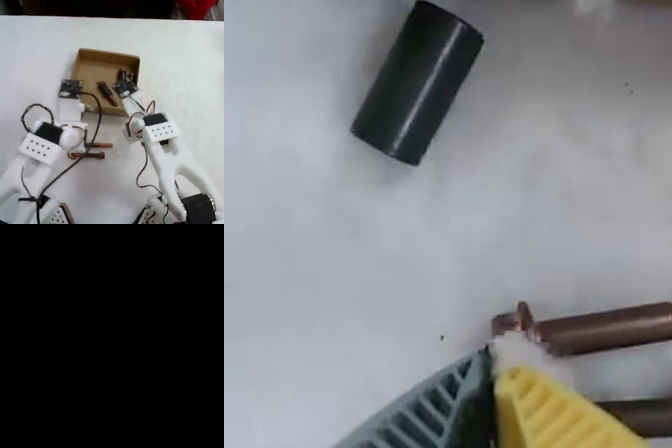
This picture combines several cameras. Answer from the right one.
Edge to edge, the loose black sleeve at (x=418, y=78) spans 1.9 cm.
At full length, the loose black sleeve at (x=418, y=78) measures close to 3.6 cm.
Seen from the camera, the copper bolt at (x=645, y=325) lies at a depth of 16.9 cm.
